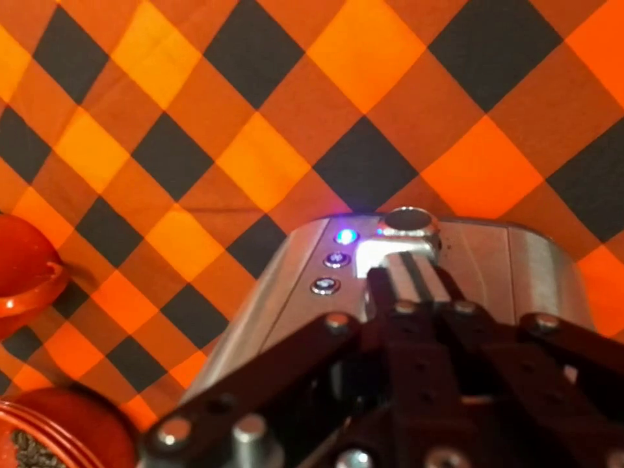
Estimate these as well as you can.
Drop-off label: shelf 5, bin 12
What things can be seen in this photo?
A silver toaster, two reddish-orange containers, a checked cloth and a dark gripper
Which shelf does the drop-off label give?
Shelf 5
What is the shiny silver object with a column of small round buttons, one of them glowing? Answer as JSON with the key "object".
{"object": "toaster"}
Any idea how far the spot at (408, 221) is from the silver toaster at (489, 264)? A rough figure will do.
38mm
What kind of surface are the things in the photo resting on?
An orange and black checked cloth
